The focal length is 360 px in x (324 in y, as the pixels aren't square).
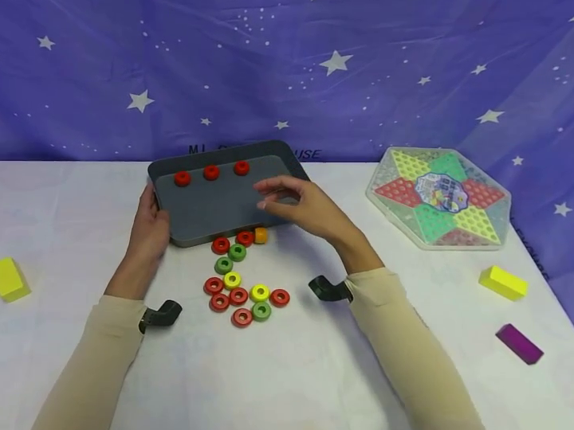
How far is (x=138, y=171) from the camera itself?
65.5cm

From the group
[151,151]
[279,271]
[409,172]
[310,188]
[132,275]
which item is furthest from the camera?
[409,172]

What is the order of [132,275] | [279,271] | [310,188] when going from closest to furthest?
[132,275] < [310,188] < [279,271]

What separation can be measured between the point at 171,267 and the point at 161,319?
10.5cm

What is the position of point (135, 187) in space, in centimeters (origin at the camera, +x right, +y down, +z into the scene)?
(-26.8, -5.4, 62.3)

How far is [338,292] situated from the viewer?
1.616ft

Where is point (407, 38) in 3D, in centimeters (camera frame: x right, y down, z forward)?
(16.4, -27.0, 51.8)

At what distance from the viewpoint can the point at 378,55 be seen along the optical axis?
0.546 metres

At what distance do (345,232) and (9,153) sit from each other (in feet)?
1.990

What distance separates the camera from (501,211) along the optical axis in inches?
28.87

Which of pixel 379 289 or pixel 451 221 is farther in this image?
pixel 451 221

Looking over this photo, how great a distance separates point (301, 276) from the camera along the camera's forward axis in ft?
1.915

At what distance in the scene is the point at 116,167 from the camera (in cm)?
65.1

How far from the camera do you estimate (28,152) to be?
61.2 cm

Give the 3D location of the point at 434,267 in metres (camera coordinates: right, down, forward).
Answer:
(0.250, 0.099, 0.655)

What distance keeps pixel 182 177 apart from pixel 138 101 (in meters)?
0.156

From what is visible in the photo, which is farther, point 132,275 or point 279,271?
point 279,271

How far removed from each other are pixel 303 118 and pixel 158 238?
344 mm

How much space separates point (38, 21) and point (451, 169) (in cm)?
75.3

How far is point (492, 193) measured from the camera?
0.762 m

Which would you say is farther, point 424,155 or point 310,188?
point 424,155

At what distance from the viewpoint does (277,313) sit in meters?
0.543

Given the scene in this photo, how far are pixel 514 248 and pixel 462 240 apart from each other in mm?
96
